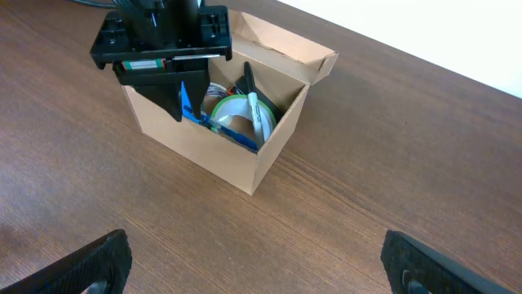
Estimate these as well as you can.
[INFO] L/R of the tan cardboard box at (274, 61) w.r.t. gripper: Right.
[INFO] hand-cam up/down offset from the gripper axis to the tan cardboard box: 1 inch up.
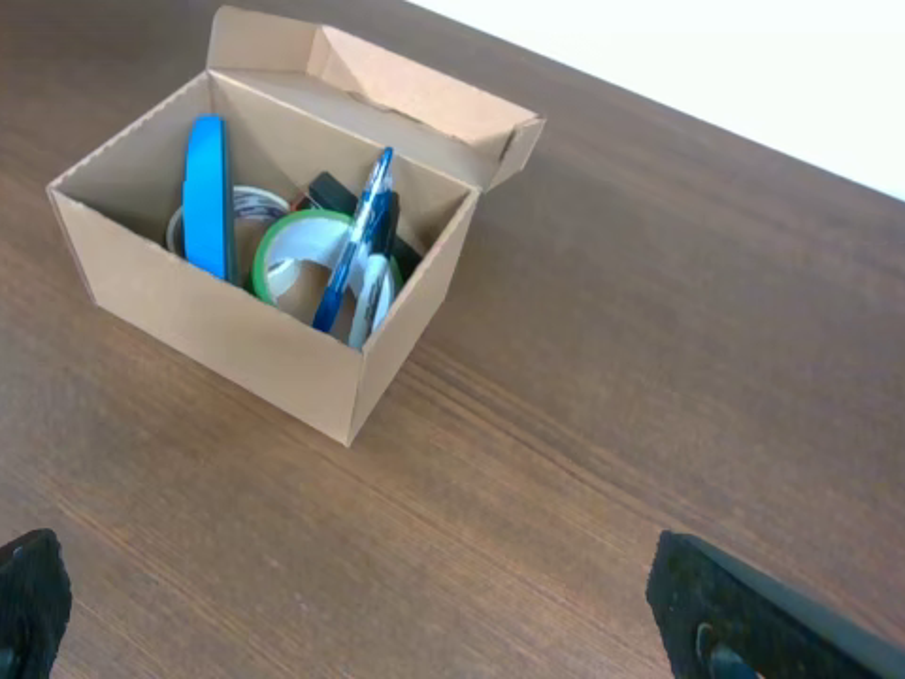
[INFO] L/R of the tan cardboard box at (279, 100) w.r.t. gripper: Left.
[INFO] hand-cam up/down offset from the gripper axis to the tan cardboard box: 2 inches up.
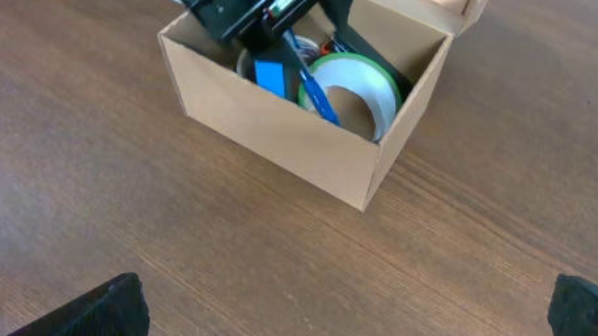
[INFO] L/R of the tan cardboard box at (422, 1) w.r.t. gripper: Right.
